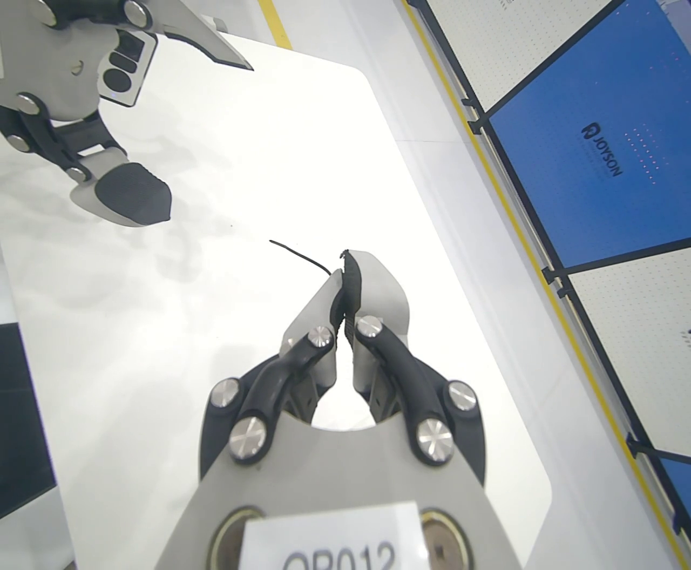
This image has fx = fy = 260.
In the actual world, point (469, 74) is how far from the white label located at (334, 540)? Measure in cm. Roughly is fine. 286 centimeters.
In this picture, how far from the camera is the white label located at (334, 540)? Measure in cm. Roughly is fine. 4 centimeters.
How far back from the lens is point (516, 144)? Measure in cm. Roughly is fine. 195 centimeters.
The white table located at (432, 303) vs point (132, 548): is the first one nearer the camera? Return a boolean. False
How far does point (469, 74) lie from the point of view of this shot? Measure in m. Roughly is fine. 2.09 meters.
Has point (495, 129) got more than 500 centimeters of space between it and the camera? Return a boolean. False
